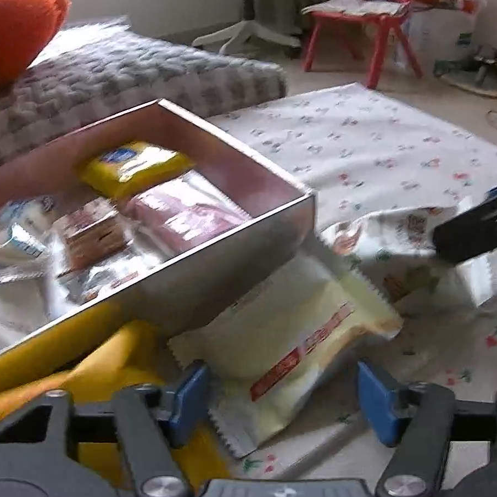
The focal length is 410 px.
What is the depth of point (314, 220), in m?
0.204
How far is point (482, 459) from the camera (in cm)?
13.9
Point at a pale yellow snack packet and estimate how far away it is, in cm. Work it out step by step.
Position in the image: (298, 338)
Endpoints: (218, 392), (372, 284)
Size in the image = √((372 − 218)² + (392 − 284)²) = 188 px
Real size ≈ 8.0 cm
Distance from the camera = focal length × real size ÷ size in the image = 410 × 8.0 ÷ 188 = 17.4 cm
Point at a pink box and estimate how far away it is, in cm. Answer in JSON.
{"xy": [276, 250], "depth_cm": 19.9}
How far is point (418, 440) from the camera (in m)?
0.076
